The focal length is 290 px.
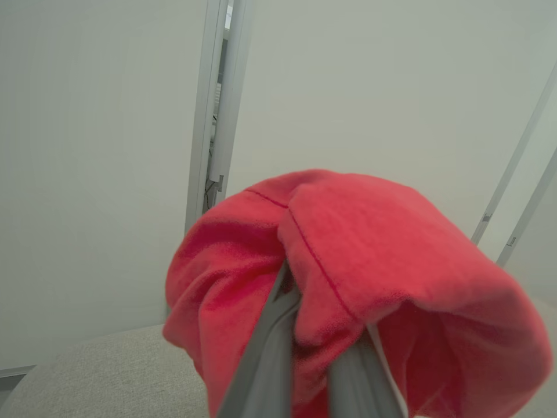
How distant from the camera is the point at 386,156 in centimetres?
75.5

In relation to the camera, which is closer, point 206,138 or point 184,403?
point 184,403

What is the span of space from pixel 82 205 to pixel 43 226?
0.216ft

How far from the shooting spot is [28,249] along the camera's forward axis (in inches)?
19.78

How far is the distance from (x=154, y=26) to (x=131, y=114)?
0.137 m

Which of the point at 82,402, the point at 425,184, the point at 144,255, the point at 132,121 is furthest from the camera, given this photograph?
the point at 425,184

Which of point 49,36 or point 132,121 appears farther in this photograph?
point 132,121

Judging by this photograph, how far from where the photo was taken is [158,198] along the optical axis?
1.824ft

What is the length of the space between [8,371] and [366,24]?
101.4 cm

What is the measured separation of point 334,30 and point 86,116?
0.460 meters

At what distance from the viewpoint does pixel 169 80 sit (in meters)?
0.479

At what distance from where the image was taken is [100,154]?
0.484 meters

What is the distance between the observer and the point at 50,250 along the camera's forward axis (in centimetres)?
51.8

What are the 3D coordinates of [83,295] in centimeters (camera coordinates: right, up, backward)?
(-37.6, -16.7, -58.0)

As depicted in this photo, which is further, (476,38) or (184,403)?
(476,38)

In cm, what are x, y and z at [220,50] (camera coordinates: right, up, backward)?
(-9.8, 27.0, -49.3)

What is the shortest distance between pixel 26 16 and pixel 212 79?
0.246 metres

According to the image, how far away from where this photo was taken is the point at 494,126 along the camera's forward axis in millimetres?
919

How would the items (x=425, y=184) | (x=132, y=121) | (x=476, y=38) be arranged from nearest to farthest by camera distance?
(x=132, y=121) < (x=476, y=38) < (x=425, y=184)

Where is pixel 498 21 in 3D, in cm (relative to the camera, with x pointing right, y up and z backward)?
(60.3, 51.9, -70.8)

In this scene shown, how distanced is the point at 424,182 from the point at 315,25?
0.600m

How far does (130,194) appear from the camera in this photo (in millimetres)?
532

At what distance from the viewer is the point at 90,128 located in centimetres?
46.3
